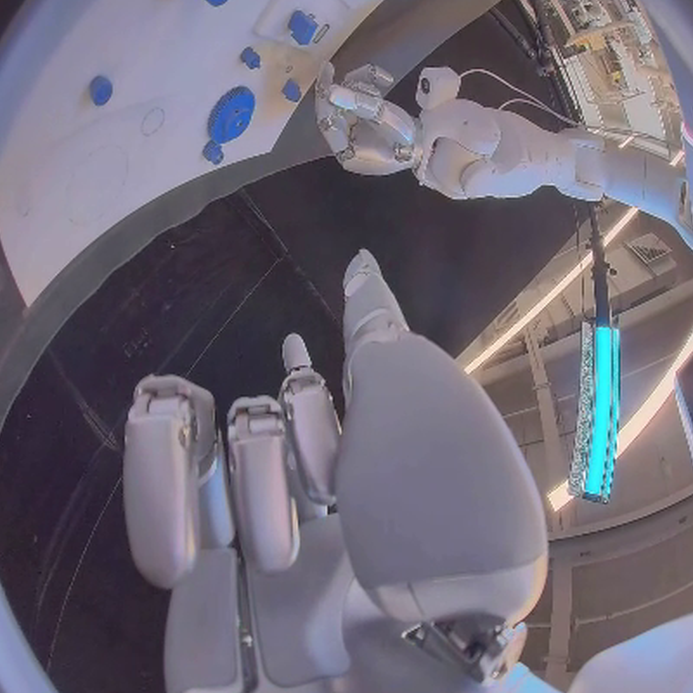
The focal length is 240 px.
Prompt: How far away from the viewer does the point at x=503, y=402 sit? Roughly is fine. Tell me briefly.
Response: About 2.5 meters from the camera.

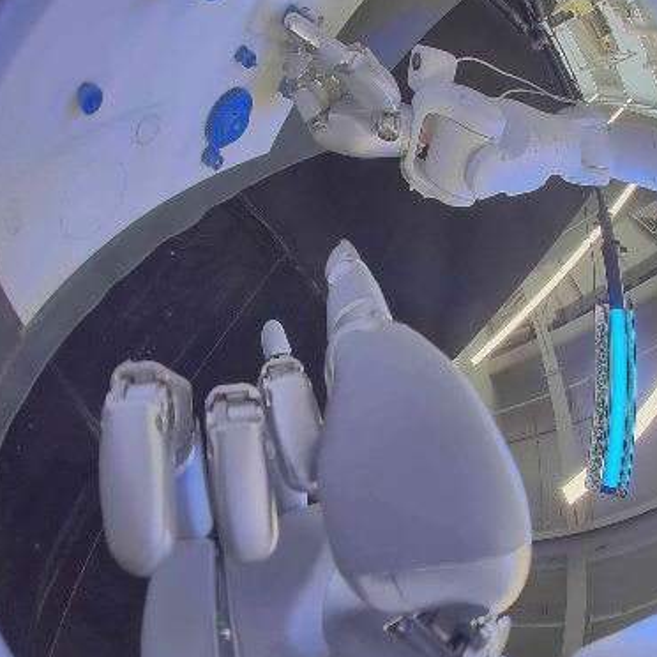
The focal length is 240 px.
Prompt: How far away from the viewer does the point at x=165, y=165 sit? Roughly is fine. Tell me briefly.
Response: About 0.2 meters from the camera.

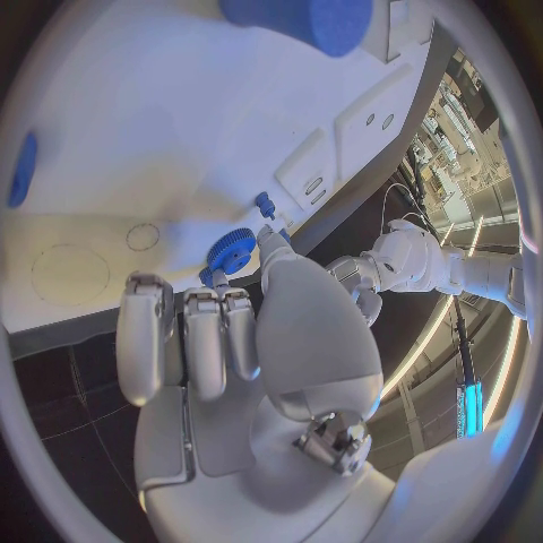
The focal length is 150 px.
Prompt: How far away from the viewer does the point at x=260, y=152 sit? Roughly is fine. Tell me briefly.
Response: About 0.1 meters from the camera.

